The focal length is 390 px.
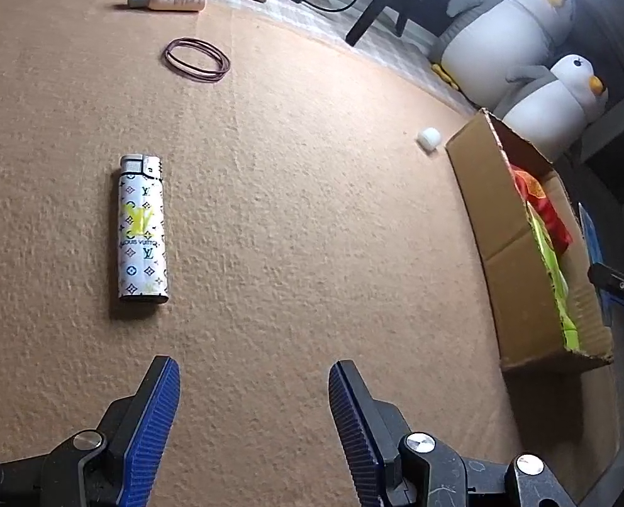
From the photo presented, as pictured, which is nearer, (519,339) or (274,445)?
(274,445)

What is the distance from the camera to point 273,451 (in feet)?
0.553

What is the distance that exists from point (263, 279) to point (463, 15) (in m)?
0.584

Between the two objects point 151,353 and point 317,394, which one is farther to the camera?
point 317,394

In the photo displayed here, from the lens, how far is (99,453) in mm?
66

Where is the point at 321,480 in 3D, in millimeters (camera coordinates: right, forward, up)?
(8, 173, -115)

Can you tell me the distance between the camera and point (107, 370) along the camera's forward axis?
0.146 meters

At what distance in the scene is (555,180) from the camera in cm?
44.2

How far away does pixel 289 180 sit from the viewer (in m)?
0.257

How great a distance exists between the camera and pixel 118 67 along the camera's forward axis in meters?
0.228

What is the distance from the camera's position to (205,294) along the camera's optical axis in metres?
0.189

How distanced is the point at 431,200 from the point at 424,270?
8.5 cm

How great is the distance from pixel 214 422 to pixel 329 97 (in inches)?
11.45

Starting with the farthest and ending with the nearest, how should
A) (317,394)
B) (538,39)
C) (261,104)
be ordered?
(538,39), (261,104), (317,394)

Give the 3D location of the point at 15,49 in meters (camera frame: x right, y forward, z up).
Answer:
(-0.205, 0.188, 0.152)

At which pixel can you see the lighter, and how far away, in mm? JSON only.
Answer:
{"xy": [141, 231], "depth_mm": 173}

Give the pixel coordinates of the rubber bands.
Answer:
(198, 57)

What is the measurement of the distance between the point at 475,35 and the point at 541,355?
0.486 m

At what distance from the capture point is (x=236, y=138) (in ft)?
0.825
